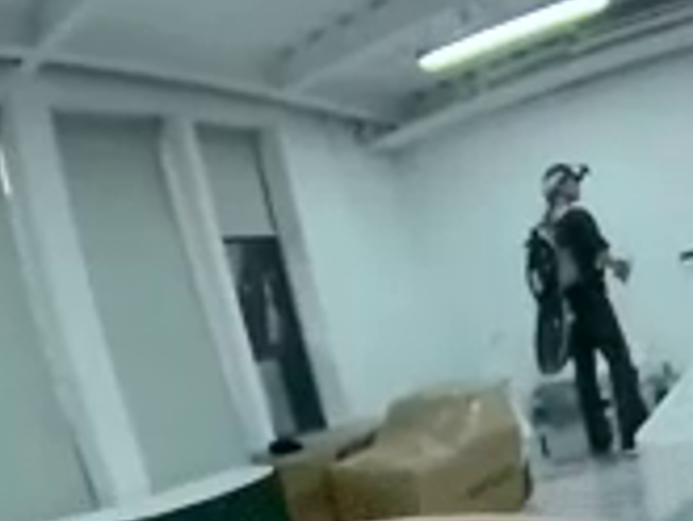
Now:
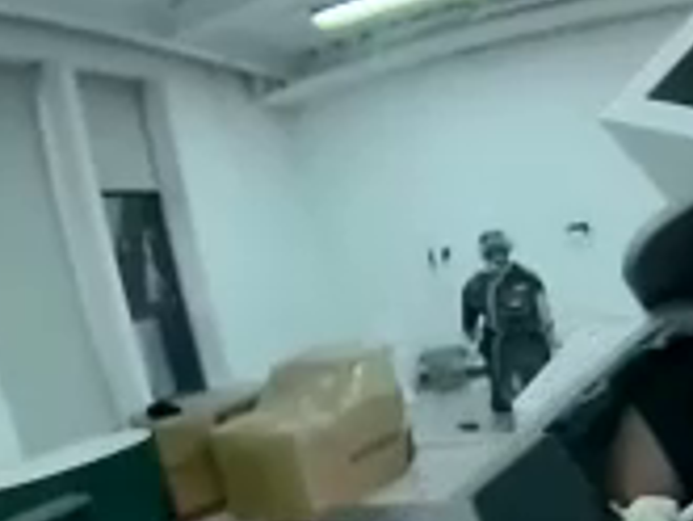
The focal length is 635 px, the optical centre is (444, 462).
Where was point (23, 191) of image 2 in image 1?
[151, 239]
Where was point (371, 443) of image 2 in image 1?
[489, 477]
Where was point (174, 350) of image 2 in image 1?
[295, 389]
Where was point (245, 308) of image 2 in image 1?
[362, 347]
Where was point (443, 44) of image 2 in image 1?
[546, 79]
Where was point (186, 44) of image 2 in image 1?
[298, 93]
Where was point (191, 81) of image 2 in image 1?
[304, 129]
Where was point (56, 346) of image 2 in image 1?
[183, 385]
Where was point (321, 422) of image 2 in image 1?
[439, 456]
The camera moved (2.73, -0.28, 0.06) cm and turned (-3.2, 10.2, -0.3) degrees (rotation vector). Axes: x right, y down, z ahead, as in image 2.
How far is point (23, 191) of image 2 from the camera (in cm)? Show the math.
Match in image 1: (151, 239)
Lens distortion: too large to triangulate
Estimated depth ≈ 282.1 cm
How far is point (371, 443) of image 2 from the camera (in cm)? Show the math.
Match in image 1: (489, 477)
Lens distortion: small
Without the rotation = (489, 477) rotated by (3.2, -10.2, 0.3) degrees = (376, 441)
Disparity in x = 376 - 371 = 5 px, too small to triangulate
Estimated depth ≈ 297.1 cm
